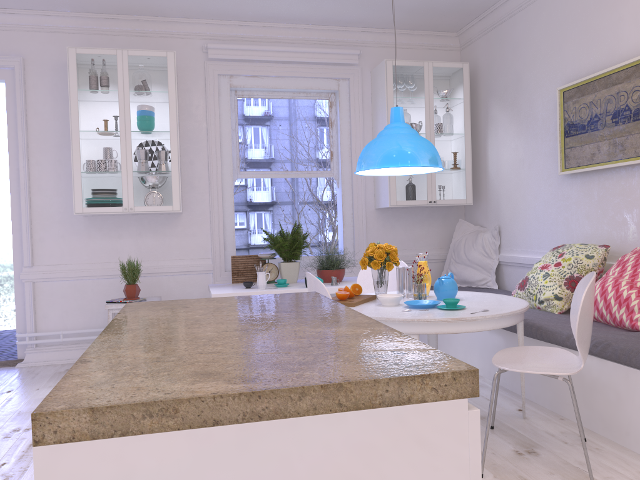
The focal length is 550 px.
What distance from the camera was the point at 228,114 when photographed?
16.5 ft

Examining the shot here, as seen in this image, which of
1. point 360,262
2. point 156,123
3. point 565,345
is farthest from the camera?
point 156,123

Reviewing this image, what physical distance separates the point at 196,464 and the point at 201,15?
15.3ft

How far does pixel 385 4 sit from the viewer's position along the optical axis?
183 inches

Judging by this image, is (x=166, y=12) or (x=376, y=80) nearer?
(x=166, y=12)

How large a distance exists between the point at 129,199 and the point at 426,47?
3150mm

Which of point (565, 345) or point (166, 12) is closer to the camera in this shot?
point (565, 345)

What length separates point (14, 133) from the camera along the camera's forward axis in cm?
464

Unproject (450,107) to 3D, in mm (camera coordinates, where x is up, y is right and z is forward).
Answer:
(1208, 1194, 5067)

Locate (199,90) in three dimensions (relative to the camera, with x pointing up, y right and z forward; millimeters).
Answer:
(1332, -1068, 4932)

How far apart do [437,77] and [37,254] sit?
381cm

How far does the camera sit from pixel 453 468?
34.5 inches

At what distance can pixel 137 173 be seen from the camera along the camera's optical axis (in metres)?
4.45

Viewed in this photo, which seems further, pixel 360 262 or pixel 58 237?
pixel 58 237

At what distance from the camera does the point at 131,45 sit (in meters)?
4.80

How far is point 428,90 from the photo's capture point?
197 inches

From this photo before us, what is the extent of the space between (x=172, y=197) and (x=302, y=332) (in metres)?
3.51

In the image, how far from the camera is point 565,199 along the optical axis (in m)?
4.06

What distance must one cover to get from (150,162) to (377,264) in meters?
2.22

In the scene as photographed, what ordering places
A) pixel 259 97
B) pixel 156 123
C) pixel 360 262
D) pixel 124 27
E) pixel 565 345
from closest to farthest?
pixel 565 345, pixel 360 262, pixel 156 123, pixel 124 27, pixel 259 97

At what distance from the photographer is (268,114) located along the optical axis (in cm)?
522

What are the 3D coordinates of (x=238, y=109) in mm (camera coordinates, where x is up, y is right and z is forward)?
(1213, -757, 5161)

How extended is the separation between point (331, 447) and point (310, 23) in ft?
15.7
